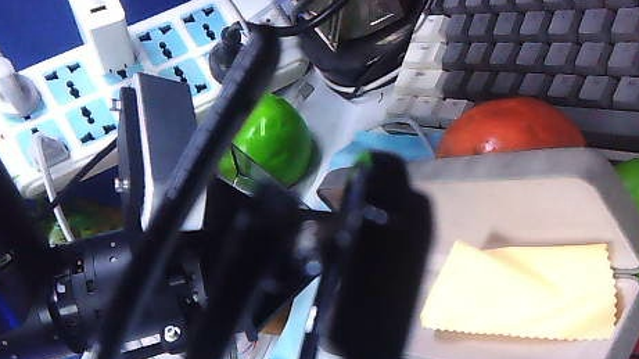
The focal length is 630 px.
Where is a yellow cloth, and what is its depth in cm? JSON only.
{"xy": [516, 291], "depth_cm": 28.8}
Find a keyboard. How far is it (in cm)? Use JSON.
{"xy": [629, 28], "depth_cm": 33.8}
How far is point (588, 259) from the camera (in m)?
0.272
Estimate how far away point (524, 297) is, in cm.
28.5
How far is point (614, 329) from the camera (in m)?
0.253
